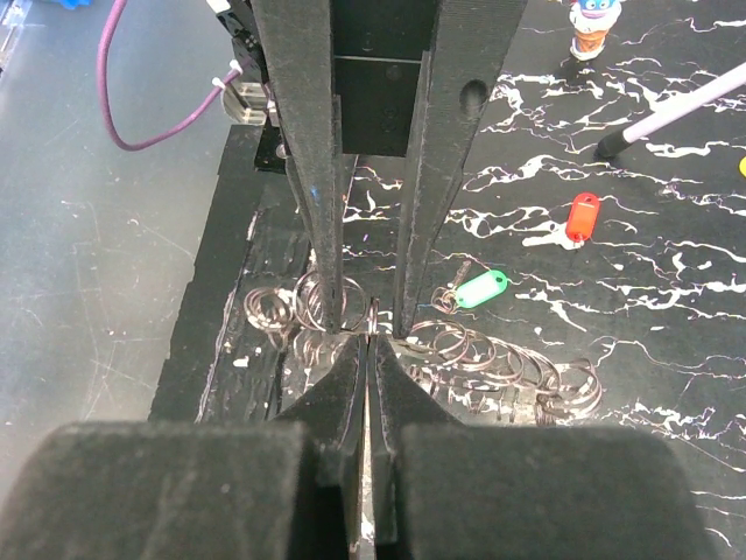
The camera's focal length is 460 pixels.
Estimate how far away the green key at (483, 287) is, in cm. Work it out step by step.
Physical size ~ 5.0 cm
Edges: (456, 301), (506, 276)
Size in pixels = sqrt((506 - 456)**2 + (301 - 276)**2) = 56 px
Distance = focal length * physical size / size in pixels = 460 * 5.0 / 56 = 41.1 cm
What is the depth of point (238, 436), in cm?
3.3
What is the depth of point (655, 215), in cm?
40.3
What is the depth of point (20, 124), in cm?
59.2
